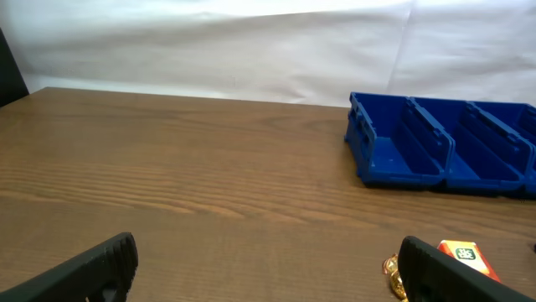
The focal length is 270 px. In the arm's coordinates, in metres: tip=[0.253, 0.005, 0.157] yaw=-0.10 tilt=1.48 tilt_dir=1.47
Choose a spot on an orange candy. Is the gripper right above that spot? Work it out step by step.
Orange candy: at (467, 253)
Where the gripper would land: below the picture
Offset right in the picture ~ 0.217 m
Offset up in the picture ~ 0.136 m
Picture right, in the arm's axes = (cos(yaw), sin(yaw)) = (cos(-0.10), sin(-0.10)) = (0.995, -0.100)
Picture up, in the arm's axes = (-sin(yaw), cos(yaw)) = (0.100, 0.995)
Move = offset right * picture right + offset up * picture up = 0.217 * (0.995, -0.100) + 0.136 * (0.100, 0.995) = (0.230, 0.114) m
Goal = tip + move = (0.253, 0.005) + (0.230, 0.114) = (0.483, 0.119) m
Length of the move = sqrt(0.230**2 + 0.114**2) = 0.257 m
Lined up (within 0.02 m)? 0.257 >= 0.02, so no
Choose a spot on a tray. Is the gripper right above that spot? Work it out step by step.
Tray: at (435, 164)
Where the gripper would land: below the picture
Offset right in the picture ~ 0.219 m
Offset up in the picture ~ 0.244 m
Picture right, in the arm's axes = (cos(yaw), sin(yaw)) = (cos(-0.10), sin(-0.10)) = (0.995, -0.100)
Picture up, in the arm's axes = (-sin(yaw), cos(yaw)) = (0.100, 0.995)
Move = offset right * picture right + offset up * picture up = 0.219 * (0.995, -0.100) + 0.244 * (0.100, 0.995) = (0.242, 0.221) m
Goal = tip + move = (0.253, 0.005) + (0.242, 0.221) = (0.495, 0.226) m
Length of the move = sqrt(0.242**2 + 0.221**2) = 0.328 m
Lined up (within 0.02 m)? 0.328 >= 0.02, so no
